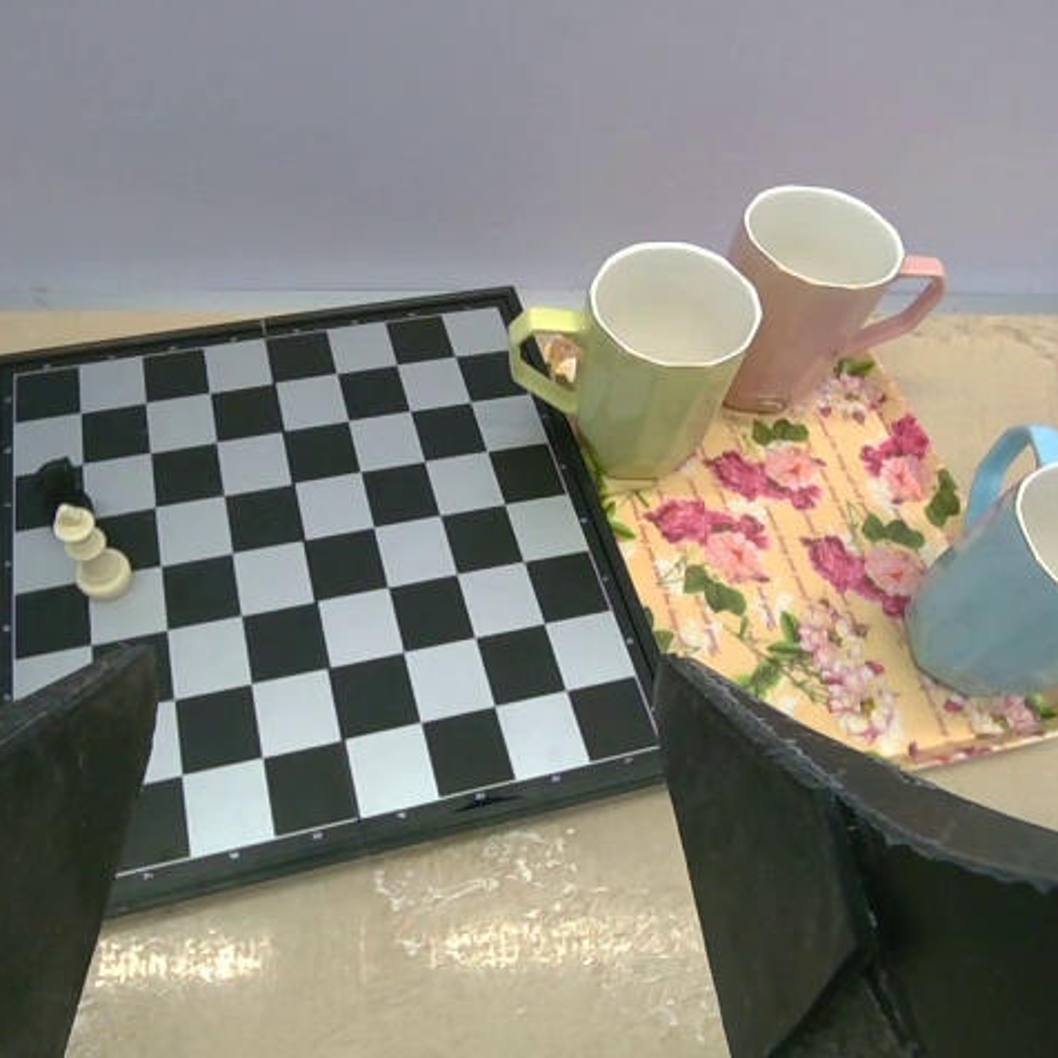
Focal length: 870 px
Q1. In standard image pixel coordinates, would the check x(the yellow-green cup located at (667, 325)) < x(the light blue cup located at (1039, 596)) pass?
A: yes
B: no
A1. A

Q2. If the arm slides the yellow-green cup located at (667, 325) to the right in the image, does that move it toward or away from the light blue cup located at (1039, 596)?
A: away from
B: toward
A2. B

